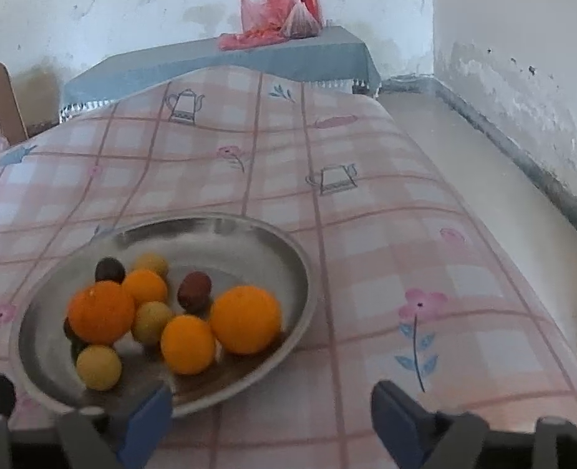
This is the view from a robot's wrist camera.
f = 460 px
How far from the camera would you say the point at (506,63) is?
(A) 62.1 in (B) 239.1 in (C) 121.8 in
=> A
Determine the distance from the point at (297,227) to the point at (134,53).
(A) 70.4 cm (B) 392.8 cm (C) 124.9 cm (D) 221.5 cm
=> D
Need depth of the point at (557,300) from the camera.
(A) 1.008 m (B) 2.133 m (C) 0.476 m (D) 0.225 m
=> A
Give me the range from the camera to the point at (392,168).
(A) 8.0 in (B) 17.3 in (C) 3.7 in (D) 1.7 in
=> B
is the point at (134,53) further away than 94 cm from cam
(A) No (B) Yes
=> B
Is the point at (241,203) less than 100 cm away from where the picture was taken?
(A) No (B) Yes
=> B
